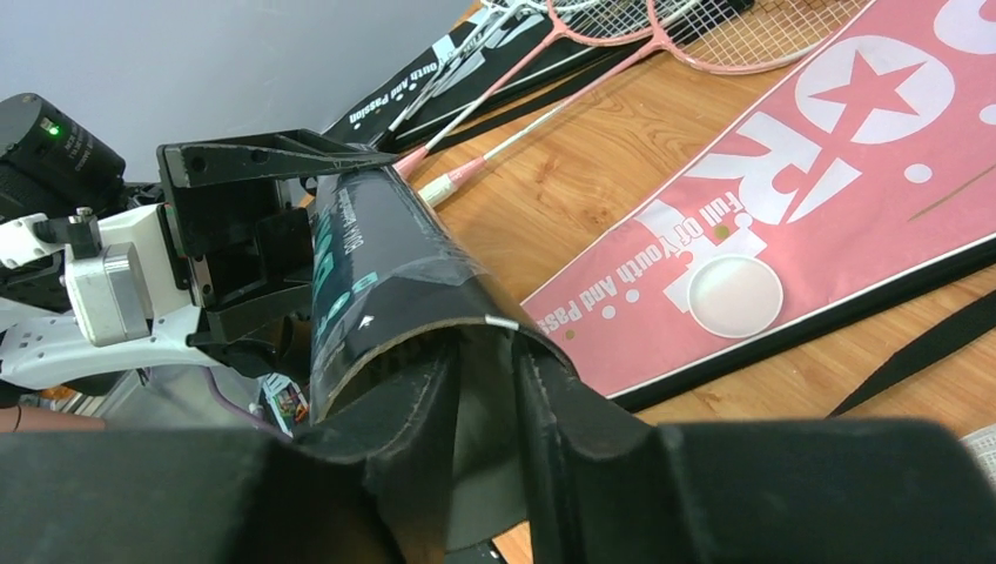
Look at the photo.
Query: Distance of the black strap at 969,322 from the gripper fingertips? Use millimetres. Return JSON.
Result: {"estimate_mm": 354}
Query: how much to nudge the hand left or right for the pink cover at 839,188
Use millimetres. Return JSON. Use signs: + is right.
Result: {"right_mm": 269}
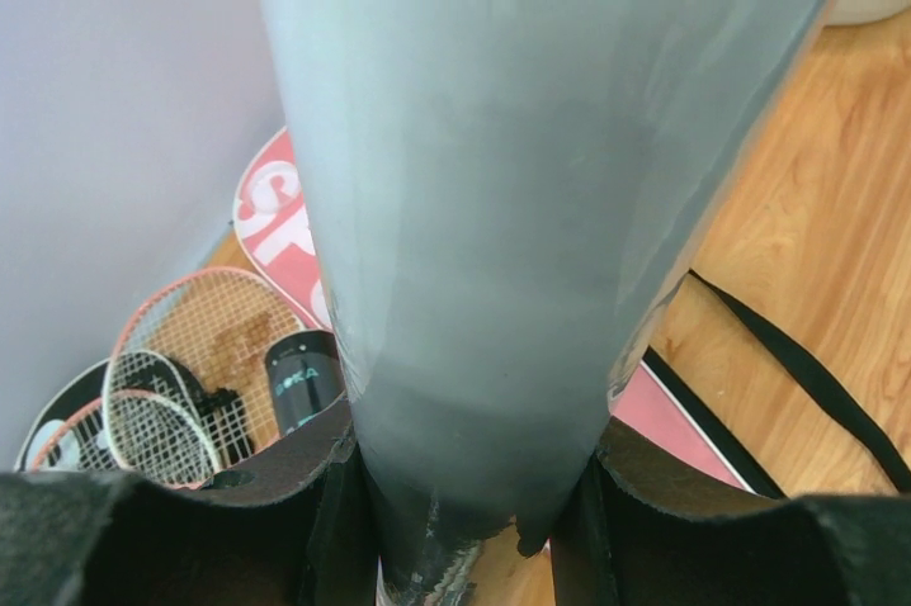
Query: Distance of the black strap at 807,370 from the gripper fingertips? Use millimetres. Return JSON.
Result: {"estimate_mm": 302}
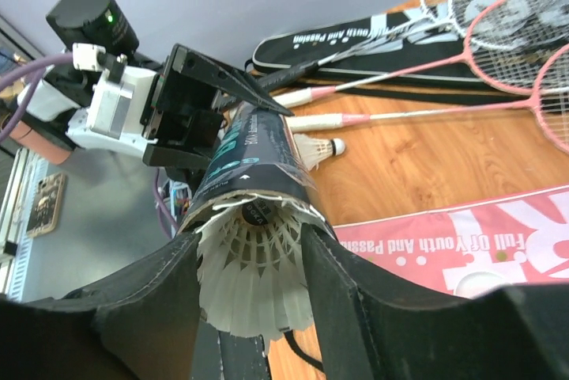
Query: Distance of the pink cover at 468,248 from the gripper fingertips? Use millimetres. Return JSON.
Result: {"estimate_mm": 372}
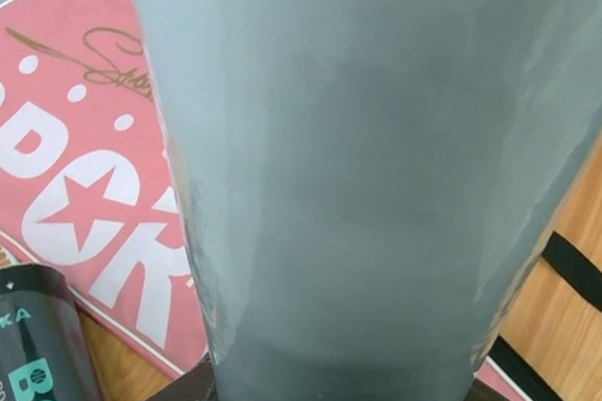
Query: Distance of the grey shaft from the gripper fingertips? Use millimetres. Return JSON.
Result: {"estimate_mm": 107}
